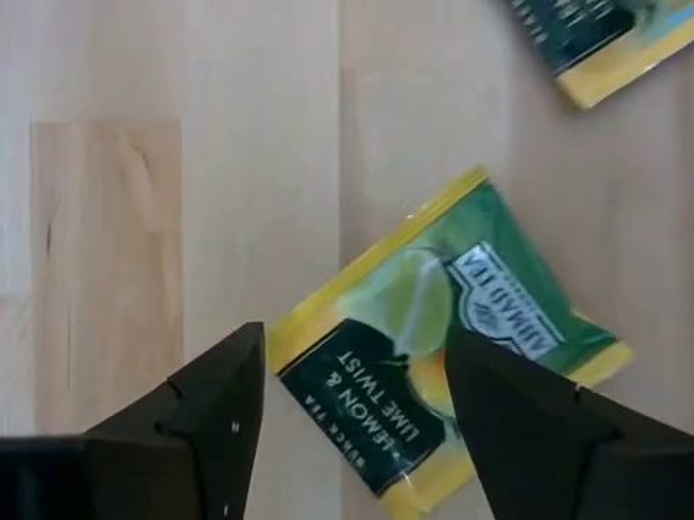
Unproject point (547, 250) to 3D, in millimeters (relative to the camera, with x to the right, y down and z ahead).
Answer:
(54, -3, 131)

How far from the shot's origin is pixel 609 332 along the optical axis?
127 mm

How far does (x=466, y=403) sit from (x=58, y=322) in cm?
11.0

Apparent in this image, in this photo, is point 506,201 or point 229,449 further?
point 506,201

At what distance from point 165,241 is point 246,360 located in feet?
0.191

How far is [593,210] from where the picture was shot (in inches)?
5.16

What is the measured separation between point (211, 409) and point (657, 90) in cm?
13.9

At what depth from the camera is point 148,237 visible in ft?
0.415

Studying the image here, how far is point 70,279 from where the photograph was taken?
12.6 cm

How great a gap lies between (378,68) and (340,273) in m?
0.057

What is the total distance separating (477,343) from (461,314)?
0.030 meters

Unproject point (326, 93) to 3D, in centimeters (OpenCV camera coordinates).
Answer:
(-0.6, -4.5, 12.8)

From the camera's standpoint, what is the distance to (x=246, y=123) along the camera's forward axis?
0.127 meters

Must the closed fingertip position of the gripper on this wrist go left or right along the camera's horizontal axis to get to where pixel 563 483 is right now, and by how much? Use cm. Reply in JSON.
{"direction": "right", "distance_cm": 2.7}

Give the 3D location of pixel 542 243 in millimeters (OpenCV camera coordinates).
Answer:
(53, -5, 131)

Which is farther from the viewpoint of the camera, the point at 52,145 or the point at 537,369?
the point at 52,145

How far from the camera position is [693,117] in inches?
5.17

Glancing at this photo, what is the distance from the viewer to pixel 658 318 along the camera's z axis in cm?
13.2

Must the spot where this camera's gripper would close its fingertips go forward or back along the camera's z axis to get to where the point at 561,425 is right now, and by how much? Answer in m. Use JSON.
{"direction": "back", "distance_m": 0.044}

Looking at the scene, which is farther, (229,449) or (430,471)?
(430,471)

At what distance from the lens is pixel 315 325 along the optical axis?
0.127 m

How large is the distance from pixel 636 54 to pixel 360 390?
0.375 ft

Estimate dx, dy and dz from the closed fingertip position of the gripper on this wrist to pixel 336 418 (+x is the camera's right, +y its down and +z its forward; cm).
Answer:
(-0.6, 2.3, 1.7)

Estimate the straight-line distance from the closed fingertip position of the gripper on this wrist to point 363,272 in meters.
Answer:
0.024

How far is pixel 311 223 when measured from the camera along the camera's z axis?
128mm
